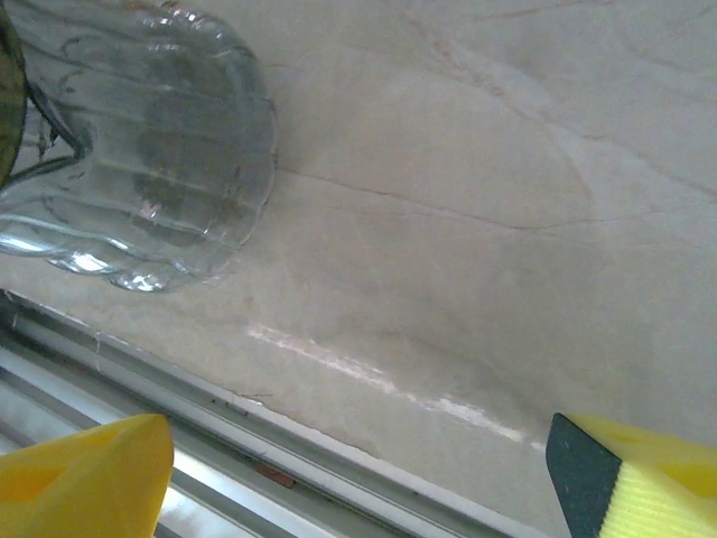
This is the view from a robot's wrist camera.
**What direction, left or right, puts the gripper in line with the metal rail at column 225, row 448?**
left

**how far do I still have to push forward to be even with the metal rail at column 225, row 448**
2.5 inches

